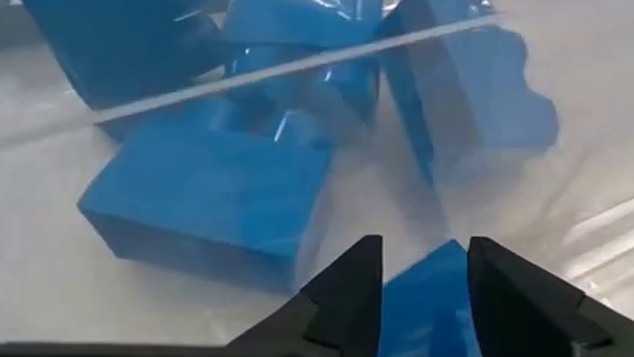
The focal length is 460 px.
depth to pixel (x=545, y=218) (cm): 17
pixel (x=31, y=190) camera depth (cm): 19
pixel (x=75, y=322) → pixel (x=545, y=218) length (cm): 17
